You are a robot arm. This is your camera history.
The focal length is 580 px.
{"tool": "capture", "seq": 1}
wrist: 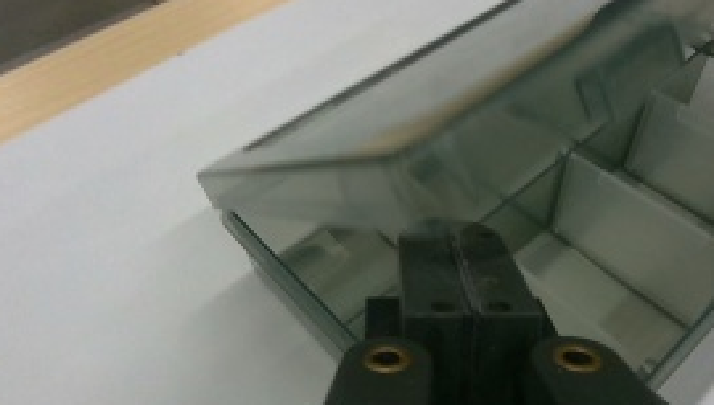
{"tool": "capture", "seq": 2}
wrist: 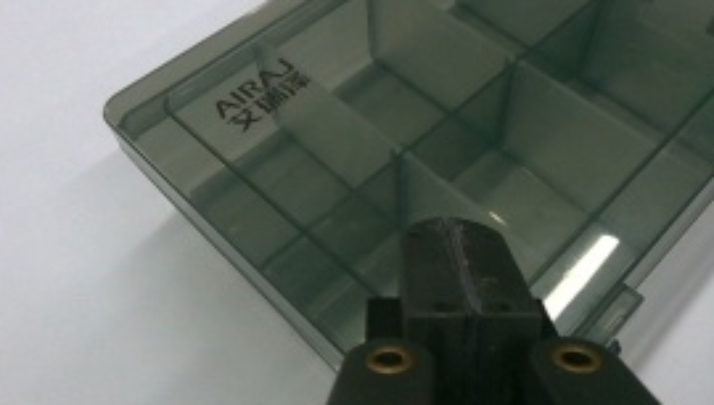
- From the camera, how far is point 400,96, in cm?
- Depth: 22.0 cm.
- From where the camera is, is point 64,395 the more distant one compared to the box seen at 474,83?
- no
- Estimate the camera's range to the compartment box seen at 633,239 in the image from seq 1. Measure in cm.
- It's about 18.4 cm away.
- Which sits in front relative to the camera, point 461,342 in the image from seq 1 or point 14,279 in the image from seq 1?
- Point 461,342 in the image from seq 1 is in front.
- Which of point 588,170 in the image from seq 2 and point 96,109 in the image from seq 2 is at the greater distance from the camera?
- I'd go with point 96,109 in the image from seq 2.
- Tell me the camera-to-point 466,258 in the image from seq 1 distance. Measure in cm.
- The camera is 9.4 cm from point 466,258 in the image from seq 1.
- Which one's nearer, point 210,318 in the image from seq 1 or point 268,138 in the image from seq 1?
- Point 210,318 in the image from seq 1 is closest.
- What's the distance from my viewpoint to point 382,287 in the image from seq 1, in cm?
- The camera is 20.6 cm from point 382,287 in the image from seq 1.
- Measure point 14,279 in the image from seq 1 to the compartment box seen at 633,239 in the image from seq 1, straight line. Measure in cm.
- Straight line: 22.9 cm.
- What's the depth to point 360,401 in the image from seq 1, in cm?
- Around 6.4 cm.
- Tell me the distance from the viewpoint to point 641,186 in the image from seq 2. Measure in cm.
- Maybe 15.4 cm.
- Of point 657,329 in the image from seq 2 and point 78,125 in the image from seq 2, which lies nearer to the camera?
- Should be point 657,329 in the image from seq 2.
